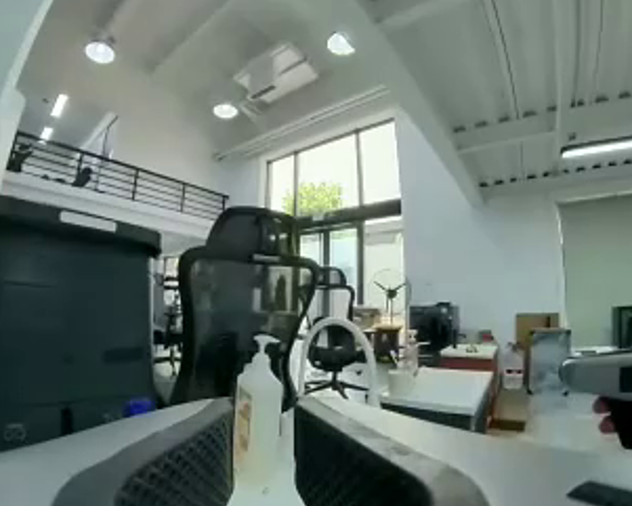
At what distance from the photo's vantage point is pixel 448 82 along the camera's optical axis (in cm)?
246.3

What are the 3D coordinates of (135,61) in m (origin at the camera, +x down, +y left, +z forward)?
(-4.001, 3.620, 5.287)

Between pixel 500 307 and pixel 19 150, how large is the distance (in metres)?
8.248

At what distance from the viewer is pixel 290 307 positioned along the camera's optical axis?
3.817 feet

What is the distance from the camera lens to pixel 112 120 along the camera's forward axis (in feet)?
16.898

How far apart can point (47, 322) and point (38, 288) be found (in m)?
0.075

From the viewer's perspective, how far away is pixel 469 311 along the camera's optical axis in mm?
4736

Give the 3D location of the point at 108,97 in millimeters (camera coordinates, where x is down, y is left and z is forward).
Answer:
(-3056, 3947, 4964)

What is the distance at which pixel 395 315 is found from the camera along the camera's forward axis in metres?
5.275

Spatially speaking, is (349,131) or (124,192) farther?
(349,131)

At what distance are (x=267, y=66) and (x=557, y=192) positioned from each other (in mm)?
5327

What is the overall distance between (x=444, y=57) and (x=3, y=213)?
2743 millimetres

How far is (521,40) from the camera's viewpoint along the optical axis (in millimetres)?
1910

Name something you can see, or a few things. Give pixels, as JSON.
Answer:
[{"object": "clear bottle", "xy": [257, 391]}]

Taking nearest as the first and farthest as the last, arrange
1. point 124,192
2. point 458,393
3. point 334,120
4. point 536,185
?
point 458,393 < point 536,185 < point 124,192 < point 334,120

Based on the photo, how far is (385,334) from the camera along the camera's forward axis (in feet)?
15.689

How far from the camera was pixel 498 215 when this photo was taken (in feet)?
15.555

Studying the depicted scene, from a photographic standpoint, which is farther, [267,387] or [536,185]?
[536,185]
